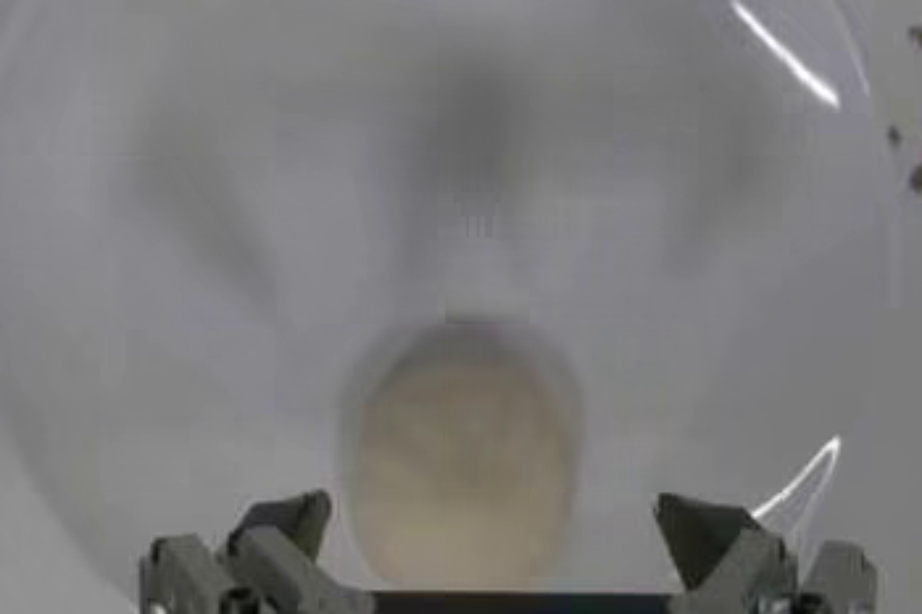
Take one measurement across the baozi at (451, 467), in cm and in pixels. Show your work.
Actual span ≈ 8.0 cm
Edge pixels: (351, 467), (572, 467)
Span in the image = 572 − 351 = 221 px
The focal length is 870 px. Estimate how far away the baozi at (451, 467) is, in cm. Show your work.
Depth = focal length × actual span ÷ span in the image = 870 × 8.0 ÷ 221 = 31.5 cm
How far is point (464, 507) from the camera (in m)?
0.308
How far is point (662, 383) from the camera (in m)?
0.323
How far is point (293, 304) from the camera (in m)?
0.297
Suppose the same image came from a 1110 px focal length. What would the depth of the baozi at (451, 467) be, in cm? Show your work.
Depth = focal length × actual span ÷ span in the image = 1110 × 8.0 ÷ 221 = 40.2 cm
